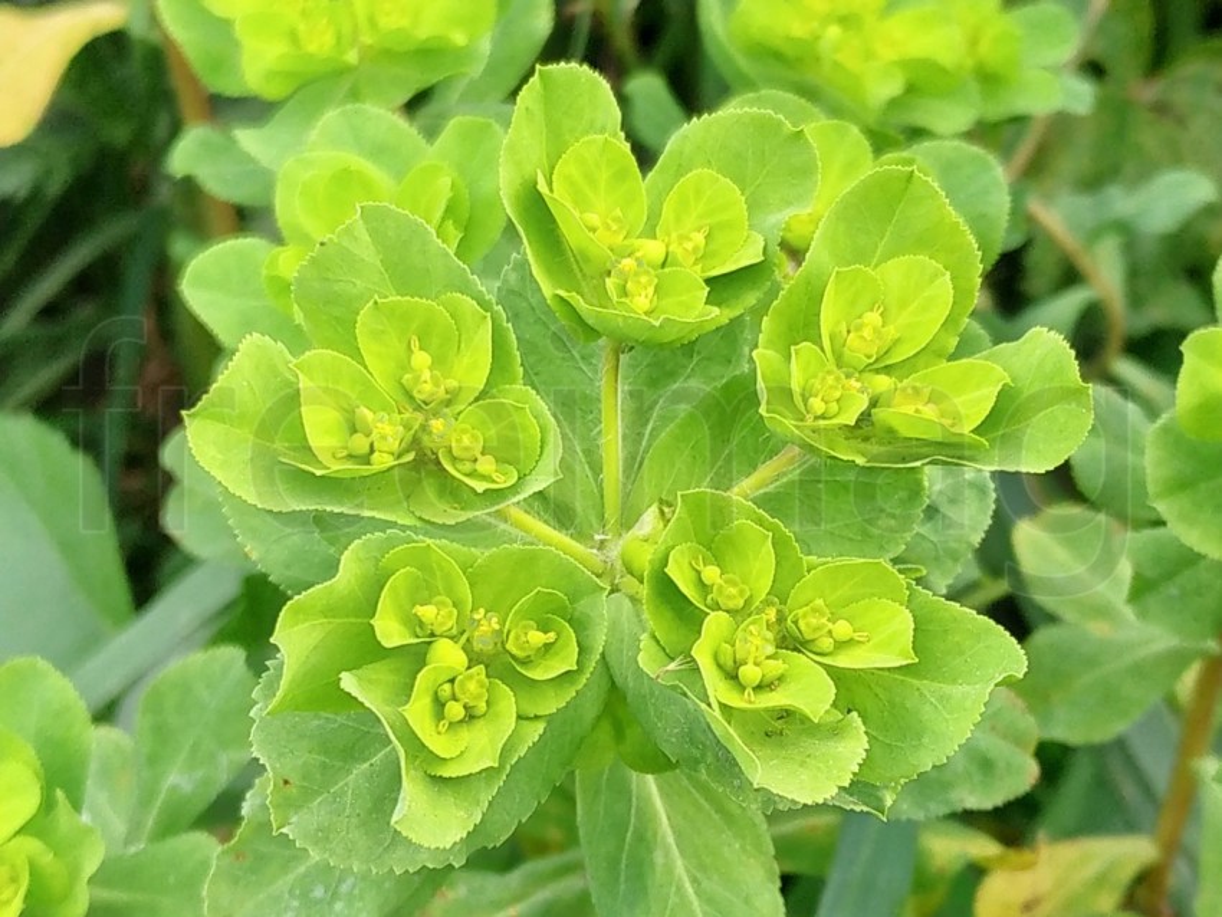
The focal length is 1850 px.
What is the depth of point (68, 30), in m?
0.20
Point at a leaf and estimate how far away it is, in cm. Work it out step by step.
Location: (386, 276)
Endpoints: (308, 259), (512, 331)
Size in the image = sqrt((512 - 308)**2 + (331 - 259)**2) = 216 px
Actual size ~ 1.4 cm
Depth = focal length * actual size / size in the image = 1850 * 1.4 / 216 = 12.0 cm
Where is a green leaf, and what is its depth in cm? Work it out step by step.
Location: (538, 154)
Endpoints: (561, 65), (570, 329)
Size in the image = sqrt((570 - 561)**2 + (329 - 65)**2) = 264 px
Actual size ~ 1.7 cm
Depth = focal length * actual size / size in the image = 1850 * 1.7 / 264 = 11.9 cm
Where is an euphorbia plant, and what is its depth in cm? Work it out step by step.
Location: (710, 532)
Endpoints: (279, 625), (1041, 331)
Size in the image = sqrt((1041 - 279)**2 + (625 - 331)**2) = 817 px
Actual size ~ 5.3 cm
Depth = focal length * actual size / size in the image = 1850 * 5.3 / 817 = 12.0 cm
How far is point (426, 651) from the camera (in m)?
0.12
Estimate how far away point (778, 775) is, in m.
0.11
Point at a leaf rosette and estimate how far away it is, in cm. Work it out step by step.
Location: (807, 653)
Endpoints: (649, 569), (968, 733)
Size in the image = sqrt((968 - 649)**2 + (733 - 569)**2) = 359 px
Actual size ~ 2.2 cm
Depth = focal length * actual size / size in the image = 1850 * 2.2 / 359 = 11.3 cm
